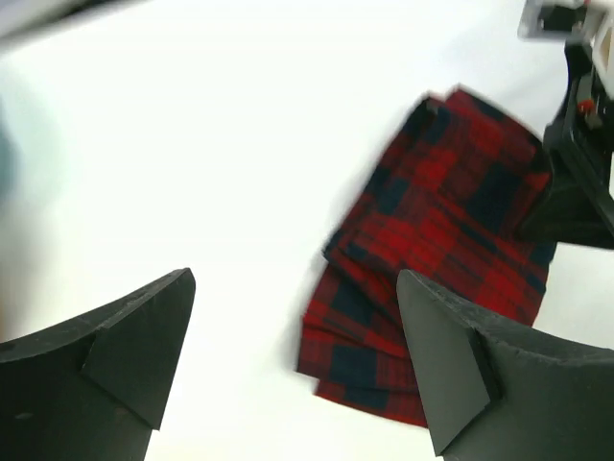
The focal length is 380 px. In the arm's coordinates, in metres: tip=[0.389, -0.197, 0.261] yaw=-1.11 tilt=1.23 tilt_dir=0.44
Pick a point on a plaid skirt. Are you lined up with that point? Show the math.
Plaid skirt: pixel (350, 363)
Where the gripper would land if lowered straight down: (293, 333)
Gap right in the image ≈ 0.054 m
Gap up in the image ≈ -0.029 m
Image right, in the arm's axes = (cos(yaw), sin(yaw)) = (cos(-1.11), sin(-1.11)) = (0.445, -0.896)
Image up, in the arm's axes = (-sin(yaw), cos(yaw)) = (0.896, 0.445)
Move = gap right × image right + gap up × image up = 0.054 × (0.445, -0.896) + (-0.029) × (0.896, 0.445) = (-0.002, -0.061) m
New position = tip + move = (0.389, -0.197) + (-0.002, -0.061) = (0.387, -0.258) m
Distance to move = √((-0.002)² + (-0.061)²) = 0.061 m
Lined up (within 0.02 m)? 0.061 ≥ 0.02, so no
